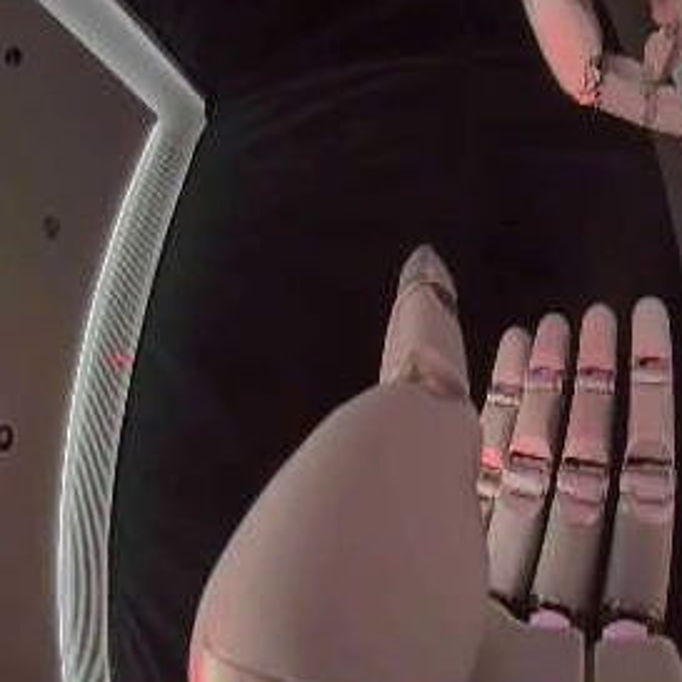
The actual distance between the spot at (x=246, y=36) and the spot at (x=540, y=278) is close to 56.1 inches.
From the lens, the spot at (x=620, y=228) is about 18.1 inches away.
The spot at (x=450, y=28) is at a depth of 32.4 inches.
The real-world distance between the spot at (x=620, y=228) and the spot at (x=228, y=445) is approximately 36.4 inches.
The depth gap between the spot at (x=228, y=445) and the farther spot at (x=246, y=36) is 17.0 inches.
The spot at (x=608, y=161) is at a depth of 19.2 inches.
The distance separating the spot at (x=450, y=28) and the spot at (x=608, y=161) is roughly 23.6 inches.
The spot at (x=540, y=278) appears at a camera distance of 19.9 inches.
